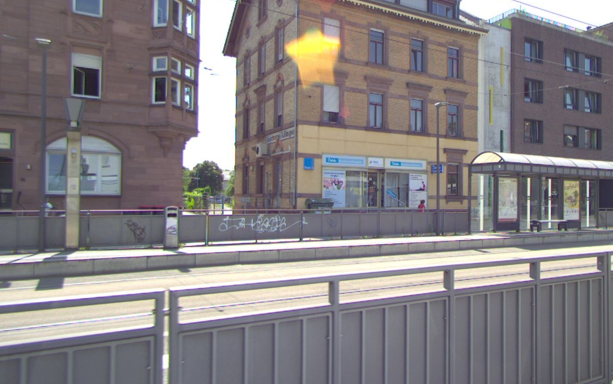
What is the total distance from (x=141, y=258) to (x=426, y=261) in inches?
245

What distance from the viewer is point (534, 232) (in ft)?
51.1

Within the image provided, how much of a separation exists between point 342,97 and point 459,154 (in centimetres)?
927

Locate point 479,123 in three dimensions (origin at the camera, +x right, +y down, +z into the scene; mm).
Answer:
(11904, -4530, 30406)

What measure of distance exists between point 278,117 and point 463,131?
1231cm

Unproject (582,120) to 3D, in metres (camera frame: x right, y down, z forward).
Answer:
(22.50, -5.58, 35.03)

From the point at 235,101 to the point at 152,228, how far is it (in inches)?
948

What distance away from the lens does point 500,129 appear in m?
31.5

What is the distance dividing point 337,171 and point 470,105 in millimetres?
11261

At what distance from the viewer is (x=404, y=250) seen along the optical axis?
1230cm

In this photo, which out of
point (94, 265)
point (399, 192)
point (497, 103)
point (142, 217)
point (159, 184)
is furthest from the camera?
point (497, 103)

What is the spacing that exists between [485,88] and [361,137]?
11008 mm

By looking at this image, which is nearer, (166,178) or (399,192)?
(166,178)

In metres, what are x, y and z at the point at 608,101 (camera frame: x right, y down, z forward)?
(25.81, -7.39, 36.48)

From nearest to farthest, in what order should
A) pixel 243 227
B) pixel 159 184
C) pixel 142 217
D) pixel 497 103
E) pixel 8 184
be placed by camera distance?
pixel 142 217
pixel 243 227
pixel 8 184
pixel 159 184
pixel 497 103

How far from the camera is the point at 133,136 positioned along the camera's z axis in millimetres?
21489

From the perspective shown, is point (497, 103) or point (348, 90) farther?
point (497, 103)

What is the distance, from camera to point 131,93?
21.4 metres

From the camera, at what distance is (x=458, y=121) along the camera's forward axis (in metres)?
29.7

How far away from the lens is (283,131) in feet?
86.2

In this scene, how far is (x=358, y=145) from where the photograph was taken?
2640cm

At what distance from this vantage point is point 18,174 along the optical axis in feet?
65.0

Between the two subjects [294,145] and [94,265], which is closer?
[94,265]
